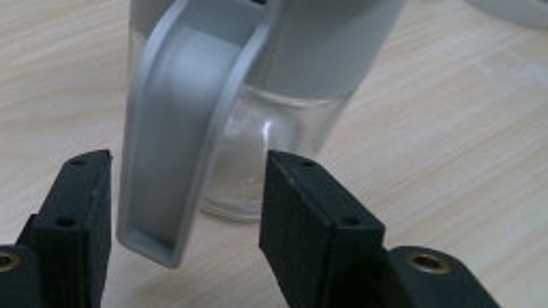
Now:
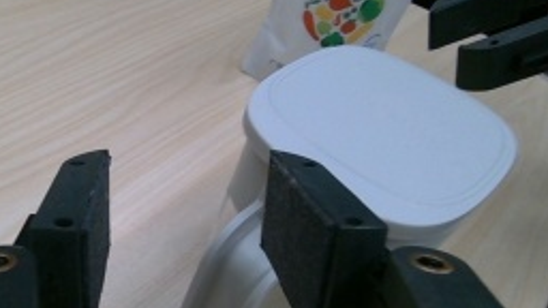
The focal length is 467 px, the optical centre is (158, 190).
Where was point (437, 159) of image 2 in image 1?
out of view
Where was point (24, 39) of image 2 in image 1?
out of view
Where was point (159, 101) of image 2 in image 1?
hidden
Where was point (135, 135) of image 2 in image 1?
hidden
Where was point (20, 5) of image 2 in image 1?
out of view
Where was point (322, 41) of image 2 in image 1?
out of view
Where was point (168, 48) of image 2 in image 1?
out of view
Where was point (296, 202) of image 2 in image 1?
on the gripper
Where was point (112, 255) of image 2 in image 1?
hidden
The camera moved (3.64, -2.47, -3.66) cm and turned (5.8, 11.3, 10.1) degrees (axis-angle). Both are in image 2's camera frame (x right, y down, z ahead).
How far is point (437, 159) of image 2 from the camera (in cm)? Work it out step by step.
In image 1: out of view, so can't triangulate
Depth: about 14.2 cm
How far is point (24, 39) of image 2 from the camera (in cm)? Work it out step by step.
In image 1: out of view, so can't triangulate
Depth: about 36.4 cm
